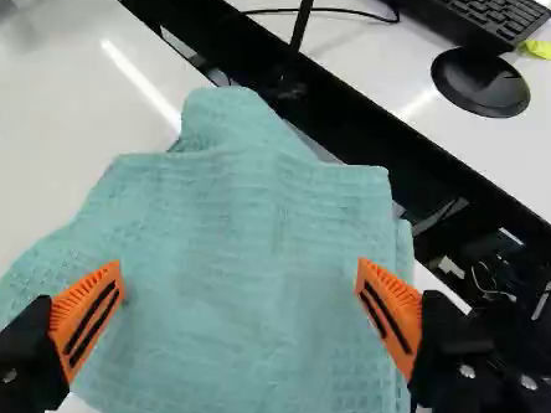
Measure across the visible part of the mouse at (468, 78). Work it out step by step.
Real size ~ 9.0 cm
Opposite edges: (431, 68), (528, 96)
Size in pixels = sqrt((528 - 431)**2 + (96 - 68)**2) = 101 px
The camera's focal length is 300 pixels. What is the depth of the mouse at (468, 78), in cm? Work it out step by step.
Depth = focal length * real size / size in pixels = 300 * 9.0 / 101 = 26.7 cm
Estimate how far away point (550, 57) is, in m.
0.29
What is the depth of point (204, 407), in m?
0.15
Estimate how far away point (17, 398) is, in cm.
9.4
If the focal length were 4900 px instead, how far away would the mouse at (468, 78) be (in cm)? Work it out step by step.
Depth = focal length * real size / size in pixels = 4900 * 9.0 / 101 = 436.6 cm
